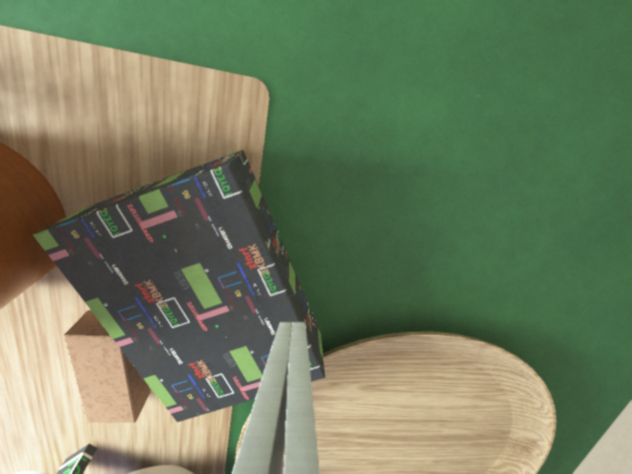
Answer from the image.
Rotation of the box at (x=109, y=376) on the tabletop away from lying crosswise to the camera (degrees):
85 deg
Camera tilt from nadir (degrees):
24 deg
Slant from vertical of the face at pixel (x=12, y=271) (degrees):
2 deg
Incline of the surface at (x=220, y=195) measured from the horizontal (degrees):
0 deg
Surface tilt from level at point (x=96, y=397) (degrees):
0 deg
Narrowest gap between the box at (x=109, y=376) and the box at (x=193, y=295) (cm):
1.0 centimetres
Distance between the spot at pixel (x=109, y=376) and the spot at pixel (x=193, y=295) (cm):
9.4 centimetres
